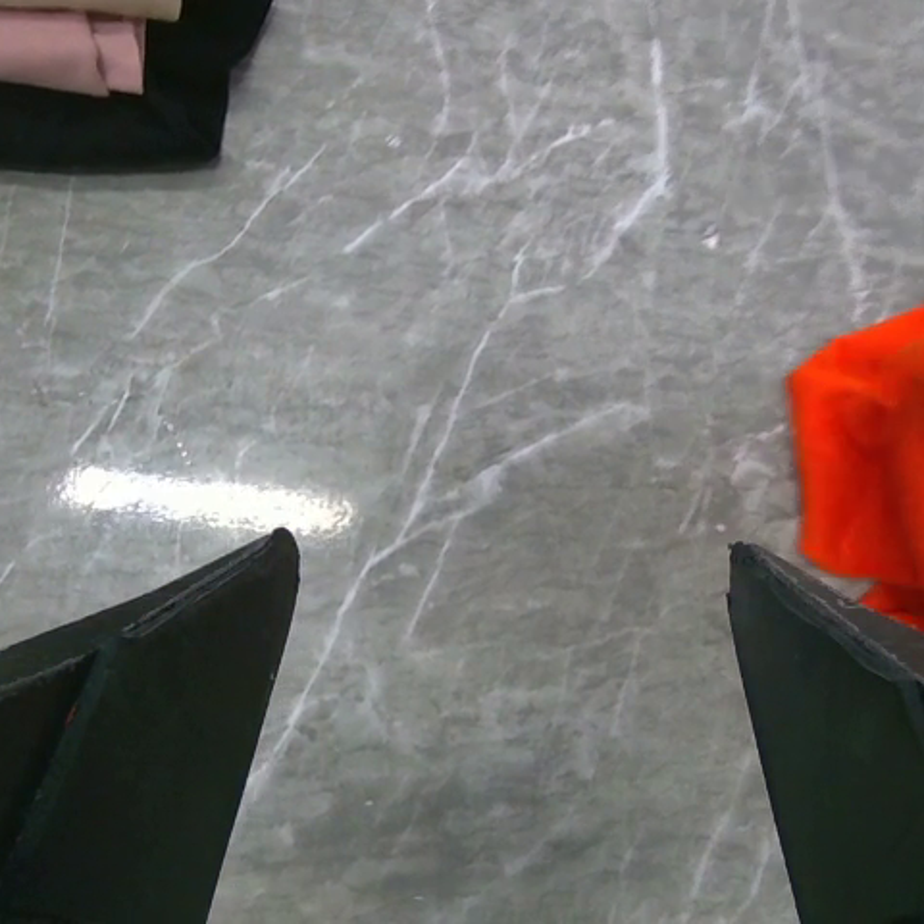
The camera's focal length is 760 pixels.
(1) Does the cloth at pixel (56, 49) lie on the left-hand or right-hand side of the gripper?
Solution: Left, judging by the image.
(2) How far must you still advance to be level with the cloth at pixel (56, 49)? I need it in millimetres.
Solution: Estimated 225 millimetres.
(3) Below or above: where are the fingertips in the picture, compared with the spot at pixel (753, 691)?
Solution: In the picture, the fingertips are above the spot at pixel (753, 691).
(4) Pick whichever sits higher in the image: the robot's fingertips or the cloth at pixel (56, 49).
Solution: The cloth at pixel (56, 49) is higher in the image.
